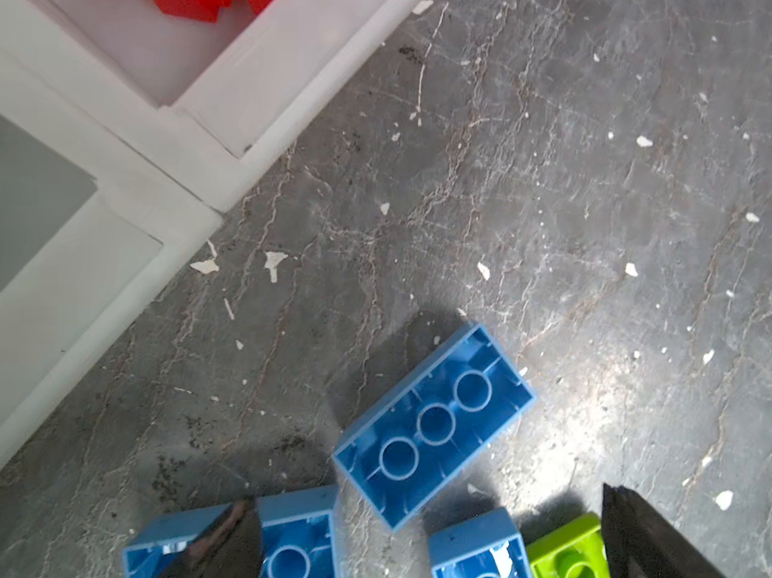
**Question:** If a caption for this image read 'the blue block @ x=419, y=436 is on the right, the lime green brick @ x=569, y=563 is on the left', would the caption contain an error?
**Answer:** yes

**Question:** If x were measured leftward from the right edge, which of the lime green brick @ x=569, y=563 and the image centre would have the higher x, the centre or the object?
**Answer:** the centre

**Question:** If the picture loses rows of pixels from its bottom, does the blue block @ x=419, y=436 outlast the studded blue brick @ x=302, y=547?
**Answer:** yes

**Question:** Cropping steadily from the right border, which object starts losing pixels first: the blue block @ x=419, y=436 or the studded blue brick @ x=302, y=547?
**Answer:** the blue block

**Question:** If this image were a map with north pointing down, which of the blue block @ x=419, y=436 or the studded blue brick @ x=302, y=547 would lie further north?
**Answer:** the studded blue brick

